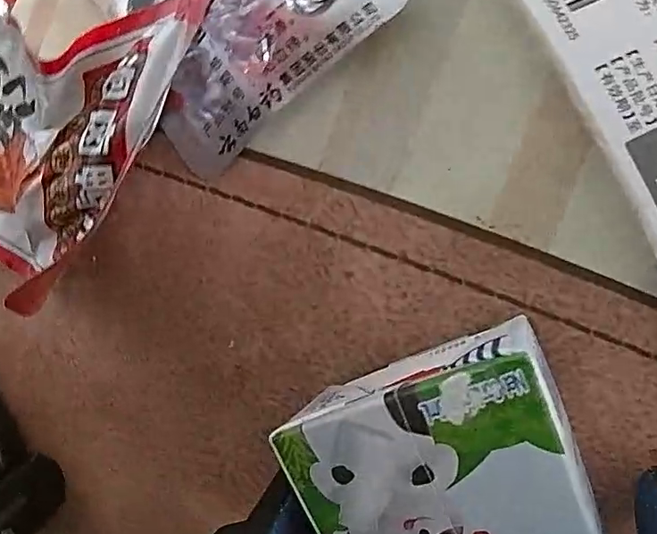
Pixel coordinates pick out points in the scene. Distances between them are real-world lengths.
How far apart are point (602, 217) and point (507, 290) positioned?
22 mm

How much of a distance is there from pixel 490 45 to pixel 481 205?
3.0cm

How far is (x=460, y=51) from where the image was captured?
9.4 centimetres

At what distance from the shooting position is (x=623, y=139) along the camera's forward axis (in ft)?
0.267

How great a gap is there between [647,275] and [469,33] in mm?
55

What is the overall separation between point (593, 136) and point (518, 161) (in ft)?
0.046

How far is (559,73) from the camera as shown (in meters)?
0.086

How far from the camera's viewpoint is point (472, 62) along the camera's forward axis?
0.305 feet

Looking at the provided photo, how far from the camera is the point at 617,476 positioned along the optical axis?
9.4cm

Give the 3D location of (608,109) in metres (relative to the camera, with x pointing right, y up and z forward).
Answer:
(0.045, 0.028, 0.082)

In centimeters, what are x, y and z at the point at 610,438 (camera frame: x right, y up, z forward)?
(5.4, -3.3, 9.4)

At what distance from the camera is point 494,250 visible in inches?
3.91

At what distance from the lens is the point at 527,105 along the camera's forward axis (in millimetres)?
91

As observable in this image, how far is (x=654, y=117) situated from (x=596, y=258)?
2.8 centimetres

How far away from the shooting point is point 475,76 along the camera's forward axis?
0.306 ft

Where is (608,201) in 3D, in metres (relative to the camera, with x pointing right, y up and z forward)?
(0.049, 0.013, 0.089)

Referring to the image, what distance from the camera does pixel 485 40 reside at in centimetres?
9.1
